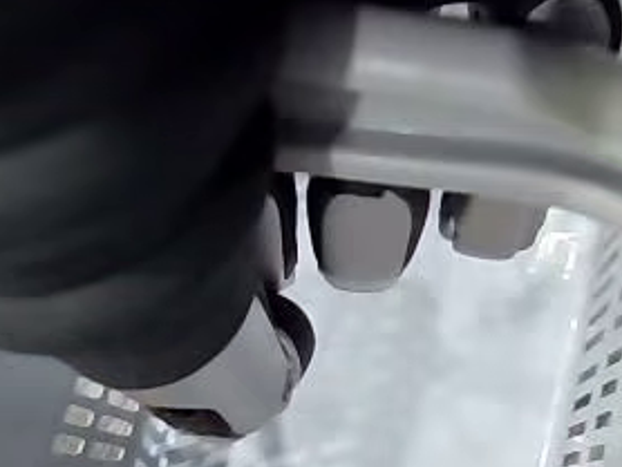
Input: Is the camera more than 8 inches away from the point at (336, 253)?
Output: Nope
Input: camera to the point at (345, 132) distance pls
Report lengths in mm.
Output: 72 millimetres
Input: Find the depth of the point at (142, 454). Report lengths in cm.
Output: 33.6 centimetres
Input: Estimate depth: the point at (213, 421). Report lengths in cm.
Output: 10.4 centimetres
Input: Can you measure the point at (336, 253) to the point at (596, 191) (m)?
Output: 0.045 metres
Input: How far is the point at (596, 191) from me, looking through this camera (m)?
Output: 0.067 metres
